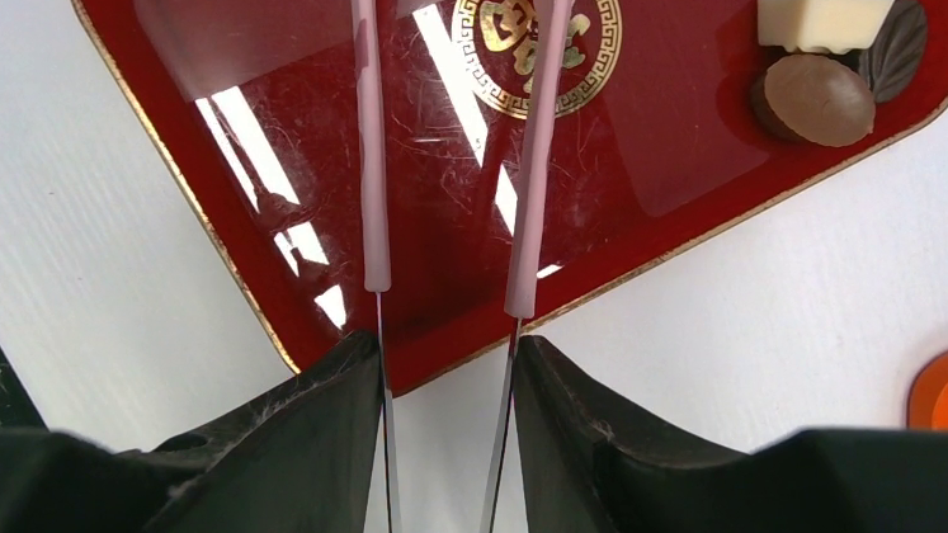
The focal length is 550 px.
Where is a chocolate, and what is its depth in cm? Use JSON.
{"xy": [888, 62], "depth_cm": 16.9}
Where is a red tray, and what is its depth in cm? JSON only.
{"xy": [223, 43], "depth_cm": 17.1}
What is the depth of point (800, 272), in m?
0.197
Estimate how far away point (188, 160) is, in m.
0.165
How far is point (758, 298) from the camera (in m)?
0.198
